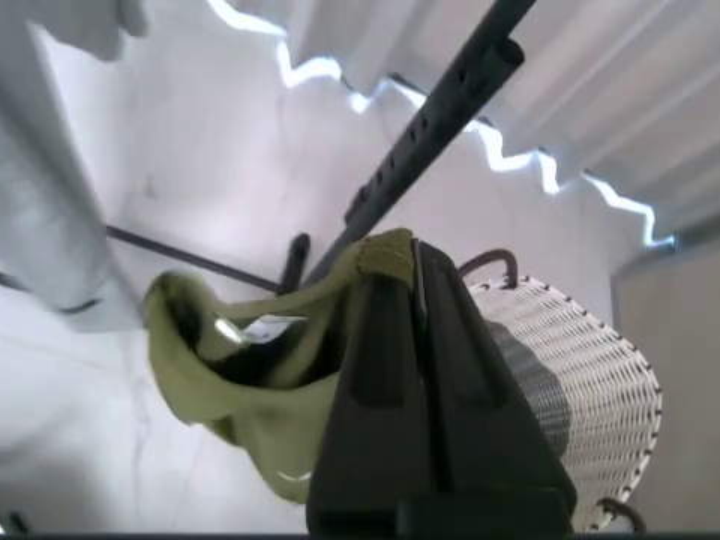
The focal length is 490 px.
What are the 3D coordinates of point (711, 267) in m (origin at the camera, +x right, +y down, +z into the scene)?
(0.806, -0.005, 1.083)

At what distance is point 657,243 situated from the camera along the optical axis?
1395 millimetres

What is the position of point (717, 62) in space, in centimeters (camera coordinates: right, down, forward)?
(69.8, -40.5, 91.8)

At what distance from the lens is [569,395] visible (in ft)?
2.46

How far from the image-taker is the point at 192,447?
0.82 metres

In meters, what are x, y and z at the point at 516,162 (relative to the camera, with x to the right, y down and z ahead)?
(0.422, -0.290, 1.294)

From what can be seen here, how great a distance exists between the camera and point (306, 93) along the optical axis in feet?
3.73

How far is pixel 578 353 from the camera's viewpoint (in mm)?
702

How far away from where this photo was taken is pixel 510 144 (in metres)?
1.24

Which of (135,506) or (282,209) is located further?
(282,209)

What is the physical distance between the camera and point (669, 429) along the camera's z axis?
3.383 feet

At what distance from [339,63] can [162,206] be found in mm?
529

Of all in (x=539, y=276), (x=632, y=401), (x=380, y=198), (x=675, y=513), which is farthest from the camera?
(x=539, y=276)

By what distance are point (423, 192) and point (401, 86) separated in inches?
10.88

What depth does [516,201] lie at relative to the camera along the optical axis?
1256 mm

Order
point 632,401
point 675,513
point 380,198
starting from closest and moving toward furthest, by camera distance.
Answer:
point 380,198 → point 632,401 → point 675,513

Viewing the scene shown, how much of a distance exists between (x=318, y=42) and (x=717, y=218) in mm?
1117

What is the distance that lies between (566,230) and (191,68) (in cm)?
100.8

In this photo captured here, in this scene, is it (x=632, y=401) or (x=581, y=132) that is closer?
(x=632, y=401)

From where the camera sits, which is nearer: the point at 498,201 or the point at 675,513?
the point at 675,513

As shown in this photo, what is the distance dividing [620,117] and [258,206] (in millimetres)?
840

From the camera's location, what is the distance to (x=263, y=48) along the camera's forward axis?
114.1cm

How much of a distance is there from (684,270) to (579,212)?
0.30 metres
